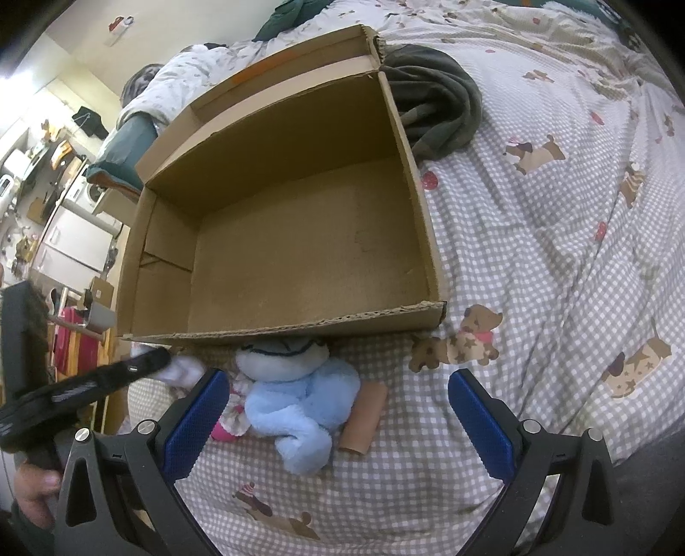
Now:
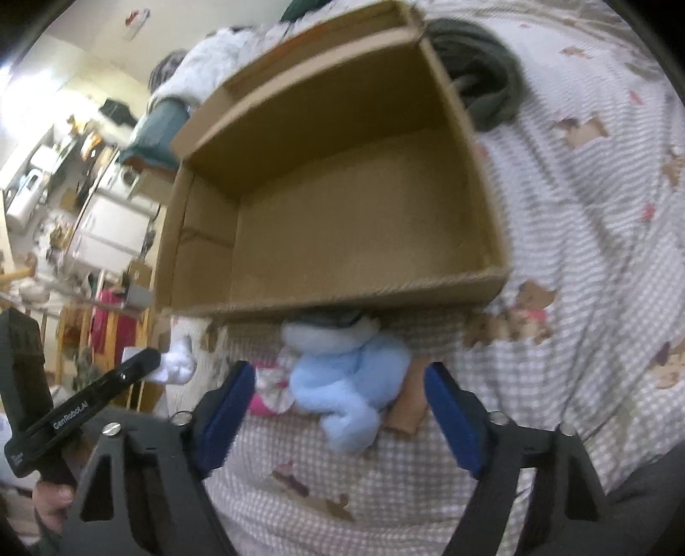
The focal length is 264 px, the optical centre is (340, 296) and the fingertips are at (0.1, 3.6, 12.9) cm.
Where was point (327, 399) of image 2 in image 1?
[281, 423]
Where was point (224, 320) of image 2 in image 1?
[183, 345]
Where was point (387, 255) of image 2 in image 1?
[336, 283]
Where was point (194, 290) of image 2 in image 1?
[154, 315]
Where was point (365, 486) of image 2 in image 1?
[324, 505]
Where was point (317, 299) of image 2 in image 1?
[266, 329]
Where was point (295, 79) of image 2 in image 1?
[258, 106]
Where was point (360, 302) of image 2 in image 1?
[308, 331]
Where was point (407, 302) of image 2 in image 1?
[355, 329]
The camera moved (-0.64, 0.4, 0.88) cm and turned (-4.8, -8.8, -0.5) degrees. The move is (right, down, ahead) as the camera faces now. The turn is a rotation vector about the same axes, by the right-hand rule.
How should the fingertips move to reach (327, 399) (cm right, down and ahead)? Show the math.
Match in image 1: (281, 423)
Lens distortion: too large to triangulate
Estimated depth ≈ 13.5 cm
Right of the camera ≈ -0.7 cm
Down from the camera ≈ 5.6 cm
Offset = (right, down, depth) - fingertips = (-0.7, 5.6, 13.5) - (0.1, 3.6, 12.9) = (-0.8, 2.0, 0.6) cm
Would closing now pinch that exact spot? no
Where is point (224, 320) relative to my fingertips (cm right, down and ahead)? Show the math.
Match in image 1: (183, 345)
Lens distortion: too large to triangulate
Estimated depth ≈ 25.1 cm
Right of the camera ≈ -11.8 cm
Down from the camera ≈ 2.4 cm
Offset = (right, down, depth) - fingertips = (-11.8, 2.4, 25.1) - (0.1, 3.6, 12.9) = (-11.9, -1.2, 12.2) cm
Would closing now pinch that exact spot? no
